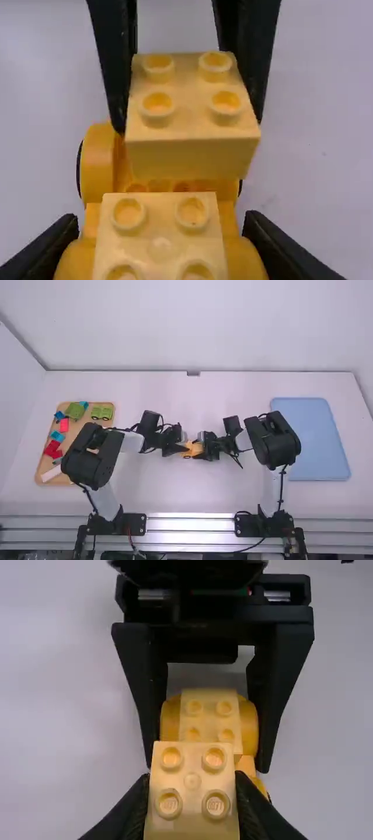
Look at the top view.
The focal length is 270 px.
How wide is the loose block at (193, 157) where the fingers would close on it?
A) 3 centimetres
B) 6 centimetres

A) 3 centimetres

depth of the car at (99, 164)
A) 2 centimetres
B) 4 centimetres
C) 9 centimetres

C) 9 centimetres

